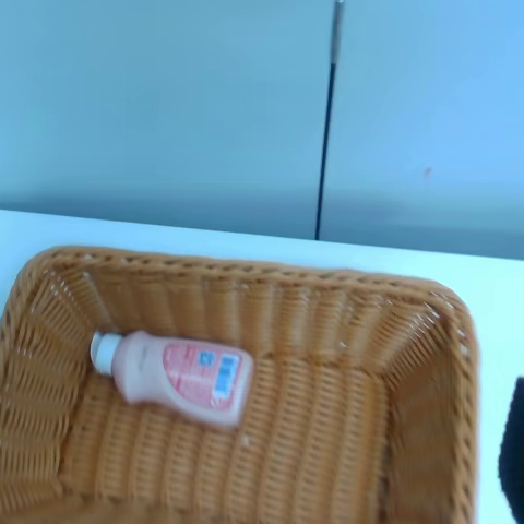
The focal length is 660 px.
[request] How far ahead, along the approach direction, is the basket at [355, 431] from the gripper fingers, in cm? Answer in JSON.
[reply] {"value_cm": 27.3}
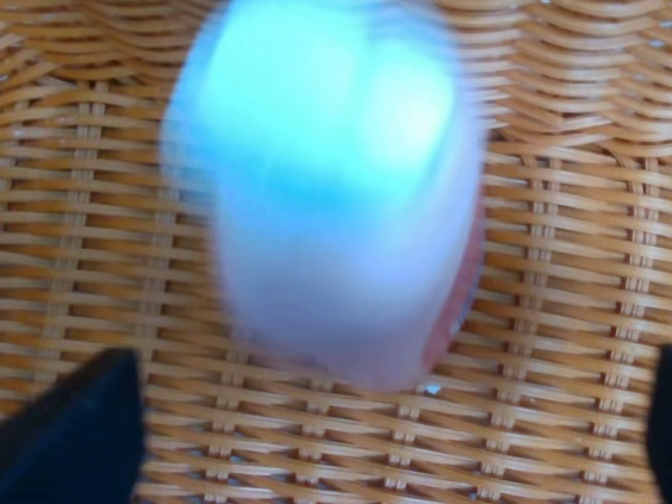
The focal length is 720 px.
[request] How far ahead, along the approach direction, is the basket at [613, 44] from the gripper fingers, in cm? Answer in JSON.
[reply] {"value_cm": 4.4}
